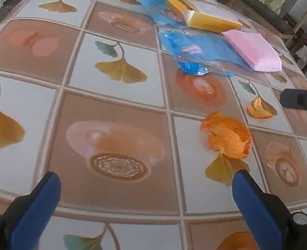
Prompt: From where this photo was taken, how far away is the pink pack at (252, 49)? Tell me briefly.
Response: Seen from the camera, the pink pack at (252, 49) lies at a depth of 33.0 centimeters.

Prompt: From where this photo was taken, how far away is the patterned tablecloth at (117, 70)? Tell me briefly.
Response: Seen from the camera, the patterned tablecloth at (117, 70) lies at a depth of 21.9 centimeters.

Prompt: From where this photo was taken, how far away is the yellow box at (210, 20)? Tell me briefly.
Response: Seen from the camera, the yellow box at (210, 20) lies at a depth of 34.0 centimeters.

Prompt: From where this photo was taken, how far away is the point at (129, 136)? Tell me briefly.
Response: Seen from the camera, the point at (129, 136) lies at a depth of 17.6 centimeters.

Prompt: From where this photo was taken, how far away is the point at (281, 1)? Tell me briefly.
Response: Seen from the camera, the point at (281, 1) lies at a depth of 153.2 centimeters.

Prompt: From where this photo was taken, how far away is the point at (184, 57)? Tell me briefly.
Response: Seen from the camera, the point at (184, 57) lies at a depth of 28.1 centimeters.

